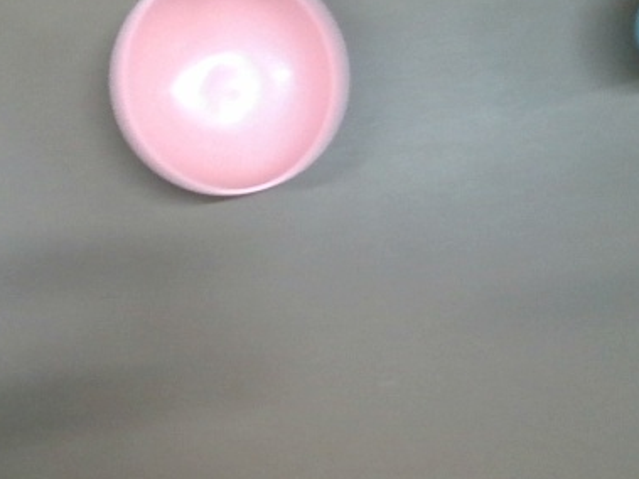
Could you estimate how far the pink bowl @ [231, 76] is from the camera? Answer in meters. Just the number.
0.426
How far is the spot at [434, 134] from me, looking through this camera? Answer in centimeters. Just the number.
45.9
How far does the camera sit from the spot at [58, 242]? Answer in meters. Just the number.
0.431
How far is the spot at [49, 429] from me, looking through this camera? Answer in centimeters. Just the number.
44.0
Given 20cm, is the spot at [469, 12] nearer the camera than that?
No.
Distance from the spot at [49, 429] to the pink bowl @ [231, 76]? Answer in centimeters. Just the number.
27.5
